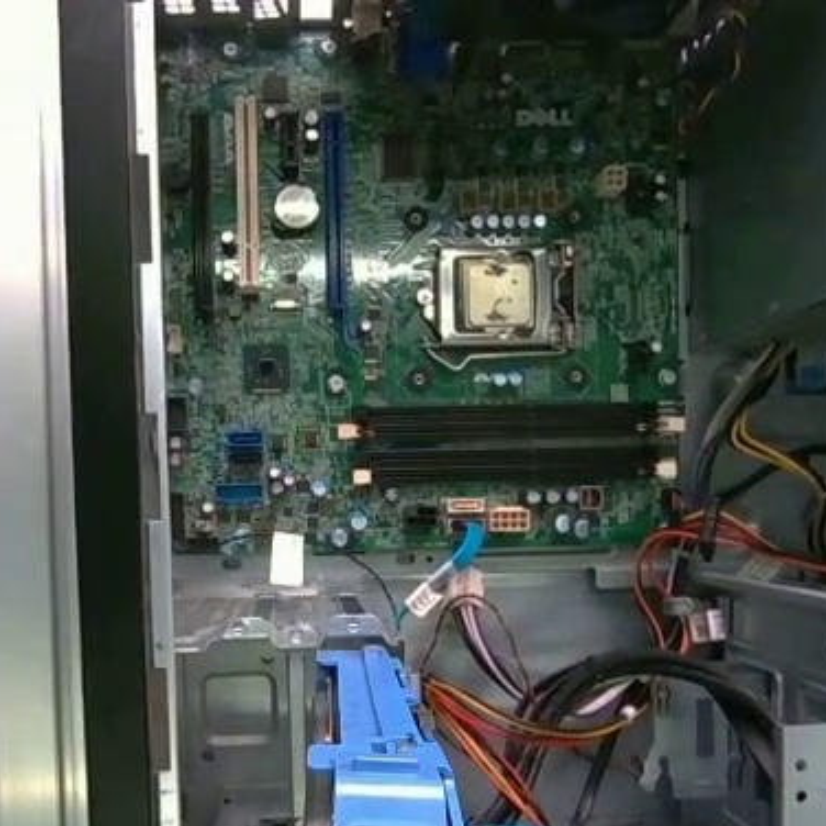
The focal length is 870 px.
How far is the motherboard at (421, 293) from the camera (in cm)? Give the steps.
Actual span ≈ 22.6 cm
Opposite edges: (418, 55), (425, 545)
Span in pixels = √((425 − 418)² + (545 − 55)²) = 490 px
Depth = focal length × actual span / span in pixels = 870 × 22.6 / 490 = 40.1 cm
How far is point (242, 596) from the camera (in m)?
0.402
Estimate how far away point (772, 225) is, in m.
0.344
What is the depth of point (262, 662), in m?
0.426
